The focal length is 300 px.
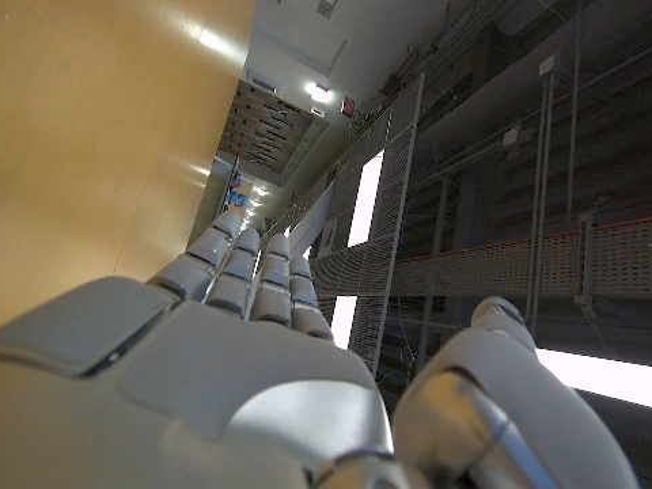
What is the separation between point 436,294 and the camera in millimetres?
2618

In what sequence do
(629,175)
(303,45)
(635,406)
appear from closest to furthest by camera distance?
(635,406) < (629,175) < (303,45)

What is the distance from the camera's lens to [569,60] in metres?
2.169

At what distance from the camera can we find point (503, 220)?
3.167 m

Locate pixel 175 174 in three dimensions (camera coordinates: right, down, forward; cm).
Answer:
(-32.4, -13.9, 65.2)

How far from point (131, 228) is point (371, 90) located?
4.841 metres

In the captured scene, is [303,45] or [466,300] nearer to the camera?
[466,300]

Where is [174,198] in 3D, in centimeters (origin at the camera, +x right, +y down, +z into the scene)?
(-34.5, -9.5, 68.8)

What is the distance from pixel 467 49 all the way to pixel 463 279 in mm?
2846

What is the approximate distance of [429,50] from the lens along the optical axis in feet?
12.648

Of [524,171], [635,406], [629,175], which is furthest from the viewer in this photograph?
[524,171]

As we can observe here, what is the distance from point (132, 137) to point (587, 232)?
209.0 centimetres

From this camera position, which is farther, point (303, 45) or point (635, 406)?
point (303, 45)

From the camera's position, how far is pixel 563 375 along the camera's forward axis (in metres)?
1.426

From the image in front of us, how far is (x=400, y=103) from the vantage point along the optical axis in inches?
144.23

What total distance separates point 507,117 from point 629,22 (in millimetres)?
884

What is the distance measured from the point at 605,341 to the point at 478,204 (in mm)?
1972

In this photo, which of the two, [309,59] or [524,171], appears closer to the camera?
[524,171]

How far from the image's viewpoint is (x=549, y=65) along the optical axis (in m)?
2.137

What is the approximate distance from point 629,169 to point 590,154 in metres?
0.347

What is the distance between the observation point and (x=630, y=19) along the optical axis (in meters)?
2.158

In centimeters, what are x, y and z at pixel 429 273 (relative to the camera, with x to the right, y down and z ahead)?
(95.8, 25.2, 276.8)

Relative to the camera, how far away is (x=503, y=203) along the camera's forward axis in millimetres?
3223
